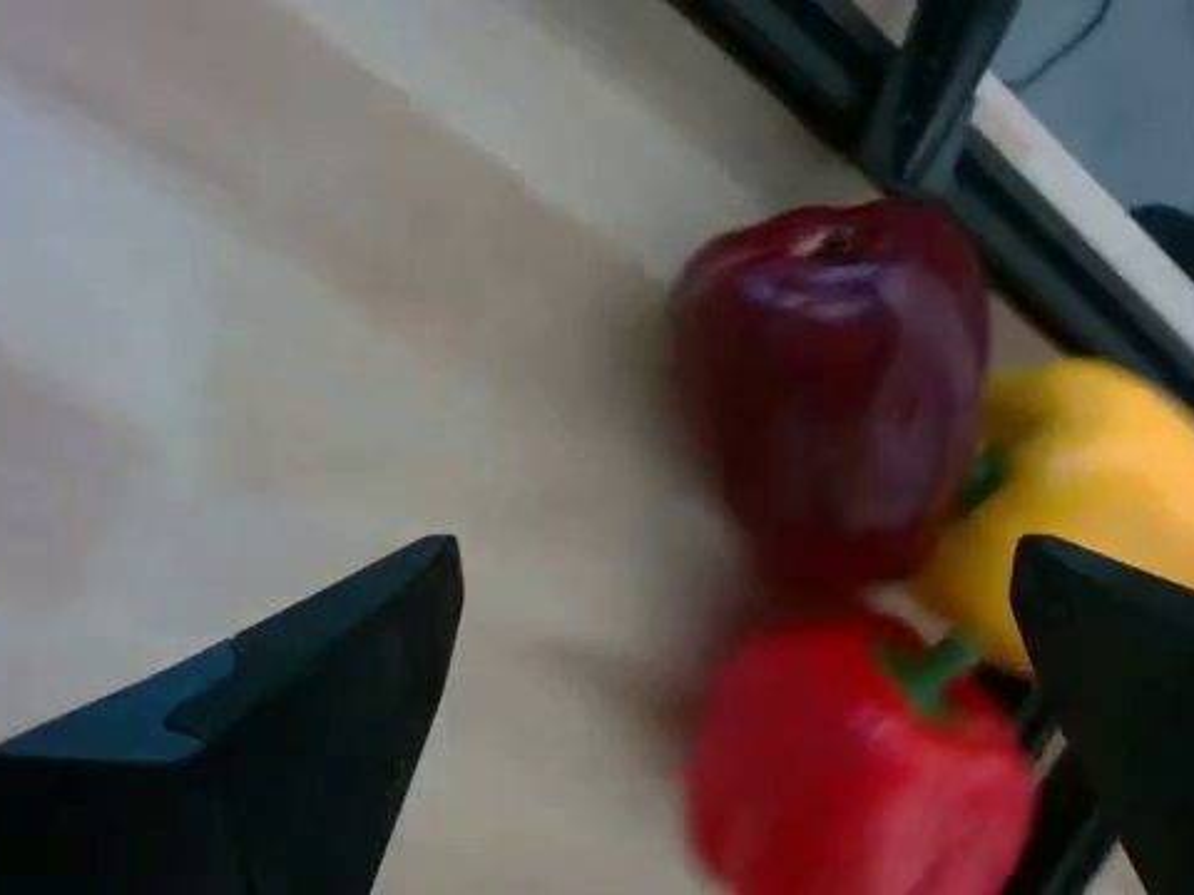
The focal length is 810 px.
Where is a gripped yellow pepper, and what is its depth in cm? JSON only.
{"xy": [1108, 471], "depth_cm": 17.6}
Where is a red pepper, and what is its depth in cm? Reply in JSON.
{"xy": [864, 786], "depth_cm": 17.2}
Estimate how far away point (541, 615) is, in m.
0.204
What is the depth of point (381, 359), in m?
0.179
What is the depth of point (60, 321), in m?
0.158
